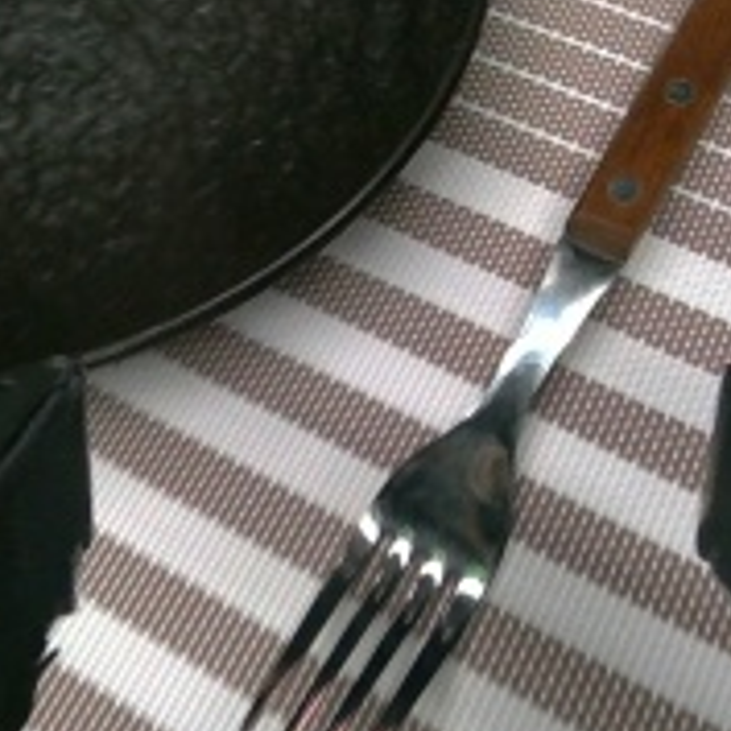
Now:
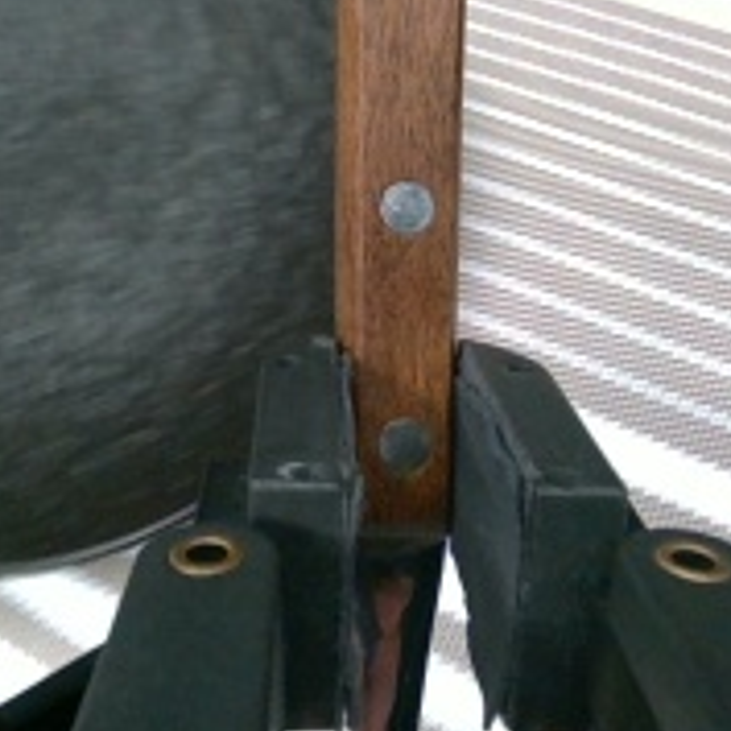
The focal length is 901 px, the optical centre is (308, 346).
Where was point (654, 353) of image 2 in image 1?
out of view
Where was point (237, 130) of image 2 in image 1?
out of view
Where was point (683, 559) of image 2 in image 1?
on the gripper
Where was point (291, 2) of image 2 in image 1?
out of view
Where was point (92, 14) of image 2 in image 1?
out of view
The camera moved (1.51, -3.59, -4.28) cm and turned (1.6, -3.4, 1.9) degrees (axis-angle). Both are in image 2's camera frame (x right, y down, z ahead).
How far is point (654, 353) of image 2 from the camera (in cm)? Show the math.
In image 1: out of view, so can't triangulate
Estimated depth ≈ 22.2 cm
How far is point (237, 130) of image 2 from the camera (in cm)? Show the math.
In image 1: out of view, so can't triangulate
Estimated depth ≈ 25.7 cm
